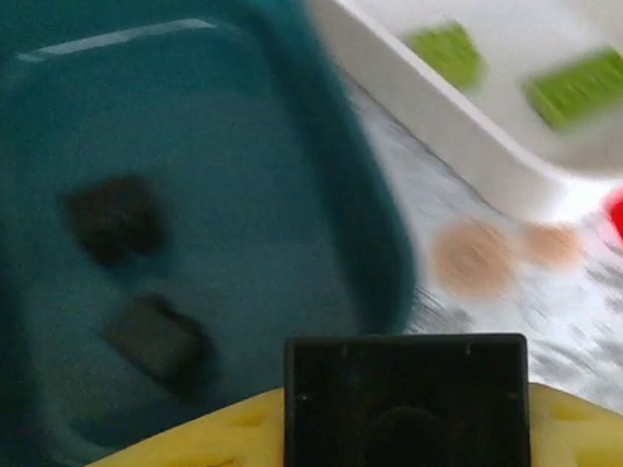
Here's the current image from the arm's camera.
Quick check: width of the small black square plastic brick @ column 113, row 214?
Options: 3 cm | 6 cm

3 cm

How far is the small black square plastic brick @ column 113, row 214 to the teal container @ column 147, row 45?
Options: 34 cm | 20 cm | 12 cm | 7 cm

12 cm

